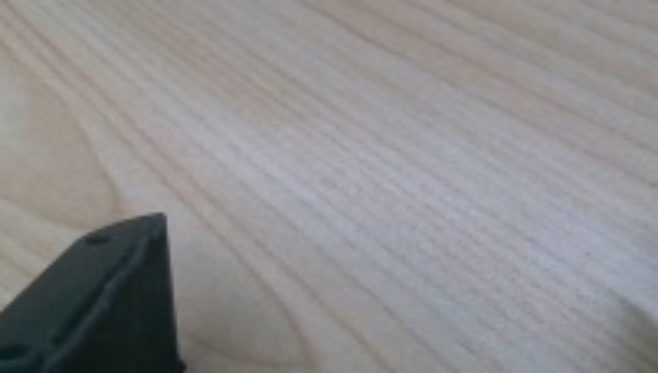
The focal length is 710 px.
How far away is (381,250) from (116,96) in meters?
0.056

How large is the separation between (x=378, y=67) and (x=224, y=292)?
0.050m

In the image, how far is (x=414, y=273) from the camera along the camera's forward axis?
4.28 inches

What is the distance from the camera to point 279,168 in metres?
0.119

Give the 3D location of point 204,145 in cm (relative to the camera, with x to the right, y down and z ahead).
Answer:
(-2.1, -0.7, 12.3)

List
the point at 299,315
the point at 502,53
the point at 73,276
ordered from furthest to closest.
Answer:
the point at 502,53, the point at 299,315, the point at 73,276

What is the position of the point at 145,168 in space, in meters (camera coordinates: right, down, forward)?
(-0.030, -0.003, 0.120)

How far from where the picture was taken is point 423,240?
112 mm

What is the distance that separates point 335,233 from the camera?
11.3 centimetres

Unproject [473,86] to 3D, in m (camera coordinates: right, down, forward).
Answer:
(0.026, -0.018, 0.127)

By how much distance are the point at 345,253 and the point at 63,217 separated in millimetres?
46

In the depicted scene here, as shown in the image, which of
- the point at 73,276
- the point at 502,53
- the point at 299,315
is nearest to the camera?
the point at 73,276

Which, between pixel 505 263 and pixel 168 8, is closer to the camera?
pixel 505 263

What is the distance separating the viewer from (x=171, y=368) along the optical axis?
10.1 centimetres

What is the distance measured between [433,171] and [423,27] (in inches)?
1.27

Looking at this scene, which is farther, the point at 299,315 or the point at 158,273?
the point at 299,315

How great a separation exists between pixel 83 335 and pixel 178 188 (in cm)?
5.4

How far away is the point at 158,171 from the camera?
120 millimetres

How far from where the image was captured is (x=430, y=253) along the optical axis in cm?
11.0

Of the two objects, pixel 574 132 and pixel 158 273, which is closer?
pixel 158 273

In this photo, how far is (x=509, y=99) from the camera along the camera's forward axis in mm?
125

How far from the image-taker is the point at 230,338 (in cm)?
10.5

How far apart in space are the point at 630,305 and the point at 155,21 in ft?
0.323
